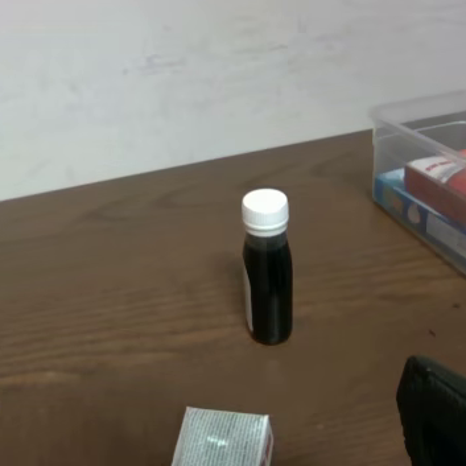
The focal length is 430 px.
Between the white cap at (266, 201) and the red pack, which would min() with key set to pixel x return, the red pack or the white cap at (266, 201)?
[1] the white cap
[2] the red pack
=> 1
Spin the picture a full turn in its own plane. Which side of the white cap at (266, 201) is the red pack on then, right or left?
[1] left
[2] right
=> 2
